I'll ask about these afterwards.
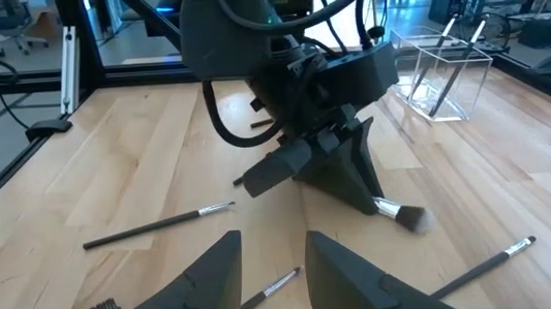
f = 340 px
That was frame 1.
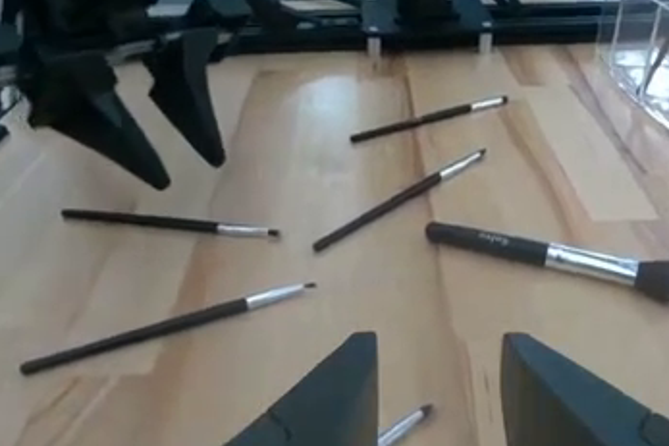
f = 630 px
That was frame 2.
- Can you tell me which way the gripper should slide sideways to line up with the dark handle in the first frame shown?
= right
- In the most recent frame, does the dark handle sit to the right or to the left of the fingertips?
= right
